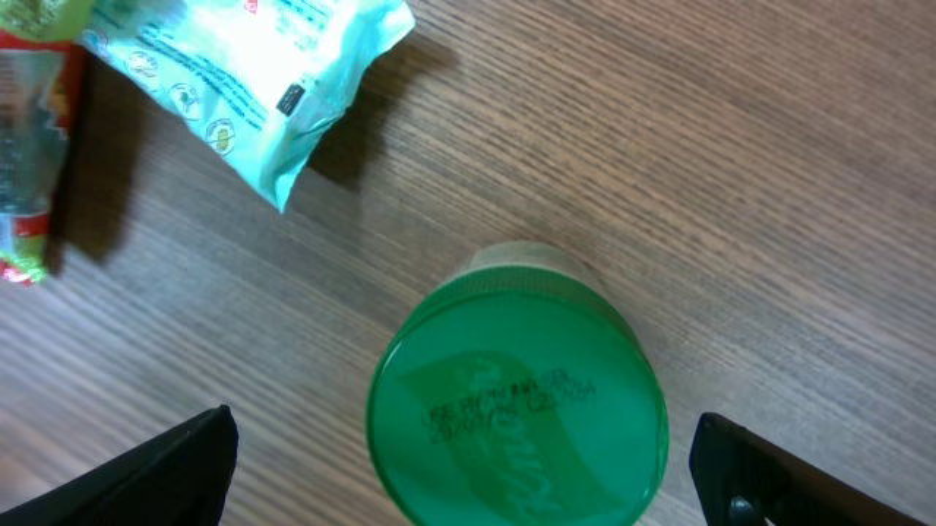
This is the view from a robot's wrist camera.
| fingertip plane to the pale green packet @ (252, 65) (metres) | 0.10 |
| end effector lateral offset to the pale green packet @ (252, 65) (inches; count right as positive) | -3 |
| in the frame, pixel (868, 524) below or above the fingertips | below |
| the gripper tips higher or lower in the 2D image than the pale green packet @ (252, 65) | lower |
